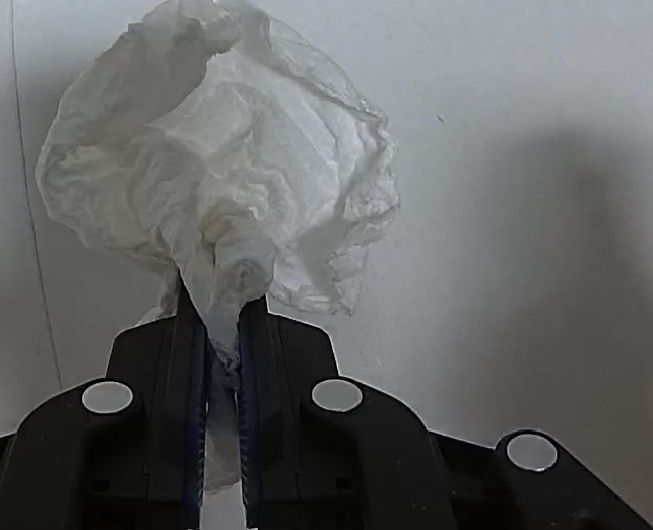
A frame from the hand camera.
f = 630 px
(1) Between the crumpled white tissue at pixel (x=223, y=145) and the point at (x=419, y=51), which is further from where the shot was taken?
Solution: The point at (x=419, y=51).
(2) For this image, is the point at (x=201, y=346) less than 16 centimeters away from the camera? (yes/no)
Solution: Yes.
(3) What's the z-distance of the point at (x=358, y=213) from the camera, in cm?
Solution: 12.9 centimeters.
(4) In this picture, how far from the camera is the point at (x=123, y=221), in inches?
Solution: 4.3 inches.
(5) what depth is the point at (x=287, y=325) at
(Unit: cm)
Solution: 9.9 centimeters.
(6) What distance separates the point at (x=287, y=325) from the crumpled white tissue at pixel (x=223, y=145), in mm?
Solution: 36 millimeters.
